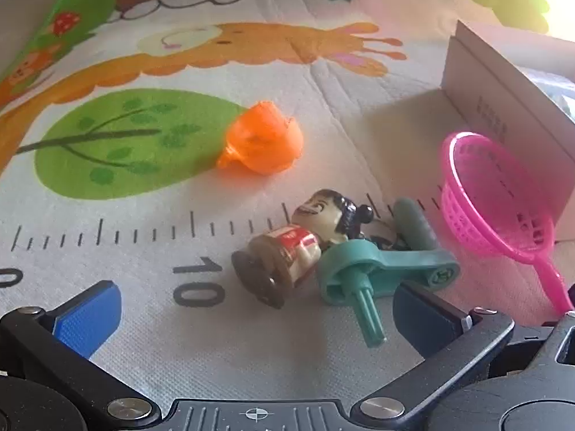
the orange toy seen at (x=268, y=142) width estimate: 48 millimeters.
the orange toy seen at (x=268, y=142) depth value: 243 millimeters.
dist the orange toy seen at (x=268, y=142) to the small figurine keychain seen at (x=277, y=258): 84 millimeters.
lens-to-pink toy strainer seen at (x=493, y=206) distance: 206 millimeters.
